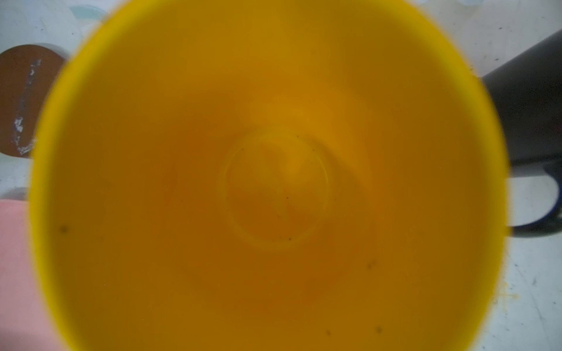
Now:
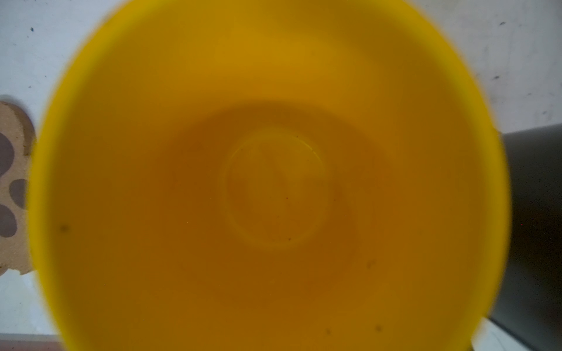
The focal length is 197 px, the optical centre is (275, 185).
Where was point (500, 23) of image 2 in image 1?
[501, 27]
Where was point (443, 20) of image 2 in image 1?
[466, 20]
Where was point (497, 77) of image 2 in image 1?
[497, 59]
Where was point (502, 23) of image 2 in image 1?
[502, 27]
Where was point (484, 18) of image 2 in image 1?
[491, 23]
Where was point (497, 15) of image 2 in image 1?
[499, 22]
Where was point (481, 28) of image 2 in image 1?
[489, 28]
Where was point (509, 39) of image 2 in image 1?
[506, 37]
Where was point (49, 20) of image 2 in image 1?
out of view
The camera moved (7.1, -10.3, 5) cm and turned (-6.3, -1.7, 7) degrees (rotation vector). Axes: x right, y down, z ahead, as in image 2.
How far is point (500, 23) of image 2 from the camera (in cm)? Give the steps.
Same point in image 1: (501, 27)
Lens distortion: small, but non-square pixels can throw off triangulation
Depth ≈ 12.6 cm
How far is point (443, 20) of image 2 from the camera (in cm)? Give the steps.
Same point in image 1: (466, 20)
Lens distortion: small, but non-square pixels can throw off triangulation
Depth ≈ 12.7 cm
